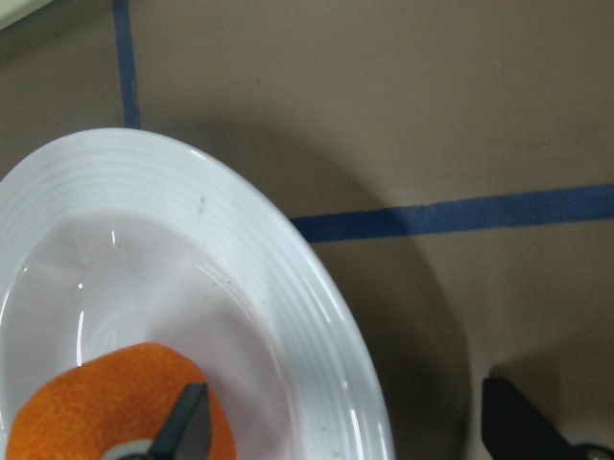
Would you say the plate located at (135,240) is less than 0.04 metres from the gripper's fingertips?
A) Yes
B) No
B
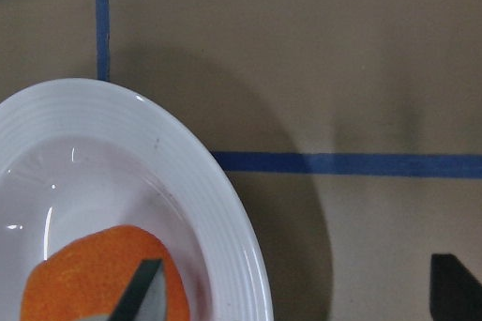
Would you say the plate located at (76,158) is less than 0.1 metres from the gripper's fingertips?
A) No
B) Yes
A
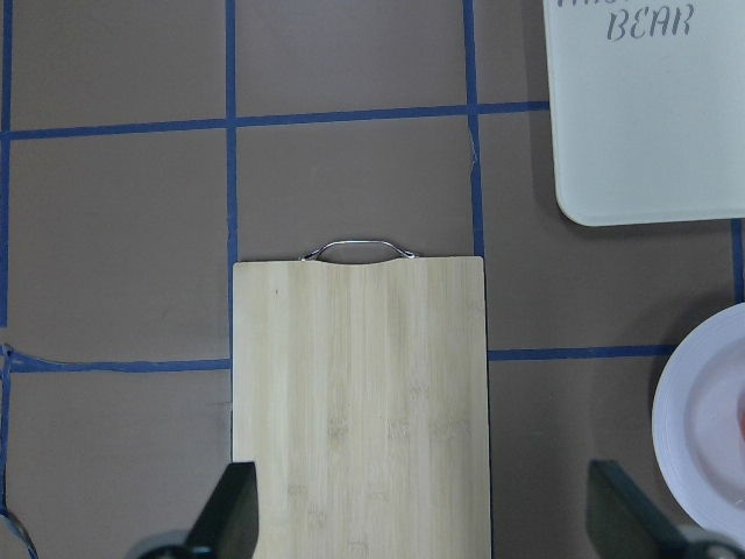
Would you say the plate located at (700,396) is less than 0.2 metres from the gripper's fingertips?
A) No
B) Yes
A
